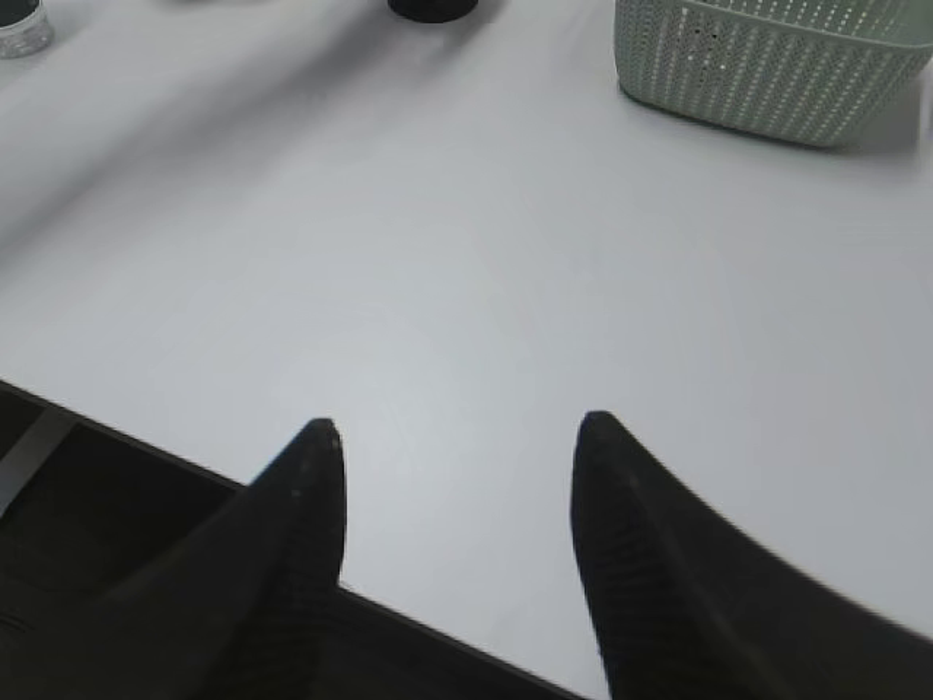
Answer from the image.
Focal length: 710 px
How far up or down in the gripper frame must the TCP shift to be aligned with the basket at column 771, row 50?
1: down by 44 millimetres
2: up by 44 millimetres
2: up by 44 millimetres
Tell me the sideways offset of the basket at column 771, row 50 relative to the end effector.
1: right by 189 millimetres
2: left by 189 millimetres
1: right by 189 millimetres
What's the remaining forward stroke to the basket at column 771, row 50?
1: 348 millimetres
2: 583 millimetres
1: 348 millimetres
